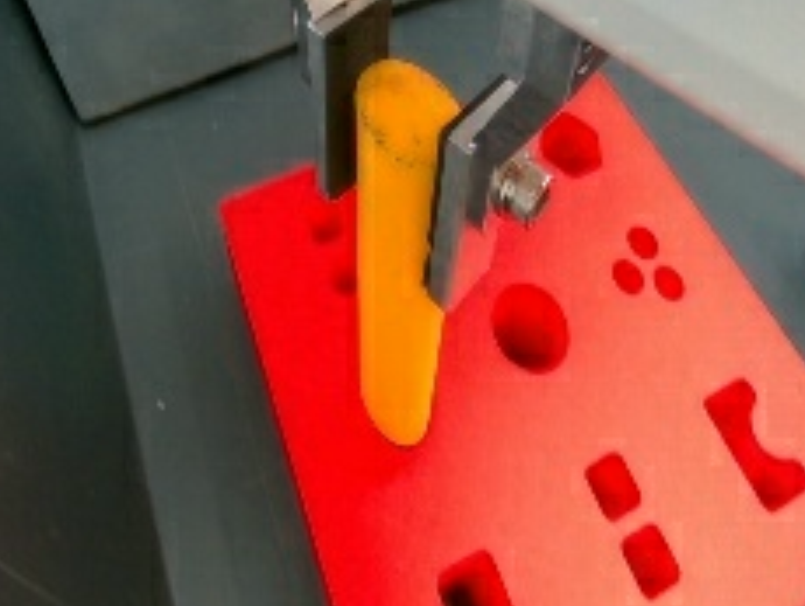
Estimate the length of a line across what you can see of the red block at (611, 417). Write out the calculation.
Physical size: about 22.9 cm
Edges: (306, 511), (798, 361)
Apparent size = sqrt((798 - 306)^2 + (511 - 361)^2) = 514 px
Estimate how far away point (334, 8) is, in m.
0.132
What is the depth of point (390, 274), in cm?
15.2
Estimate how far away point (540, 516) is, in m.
0.218
